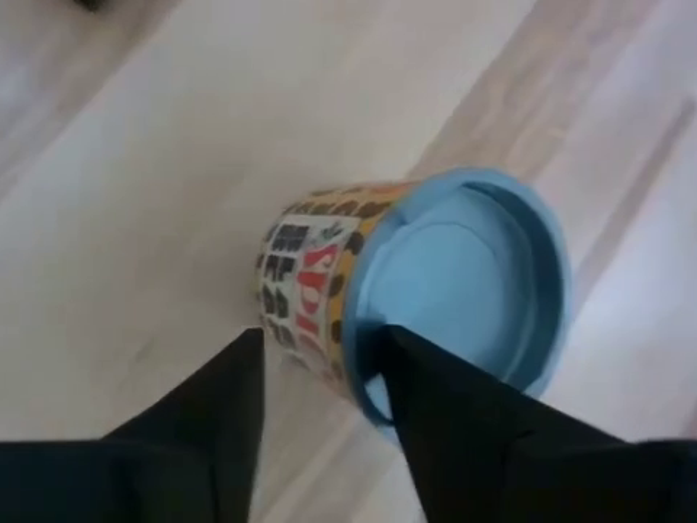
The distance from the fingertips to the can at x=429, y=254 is 0.03 m.
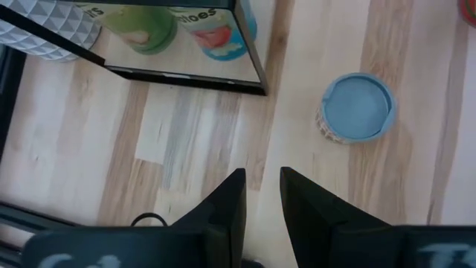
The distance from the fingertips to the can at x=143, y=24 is 0.21 m.
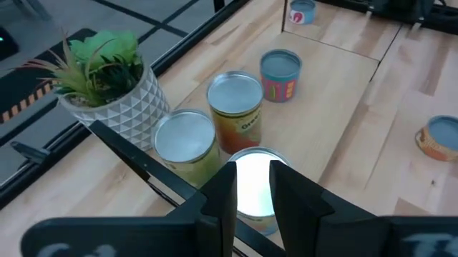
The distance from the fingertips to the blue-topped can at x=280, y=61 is 0.30 m.
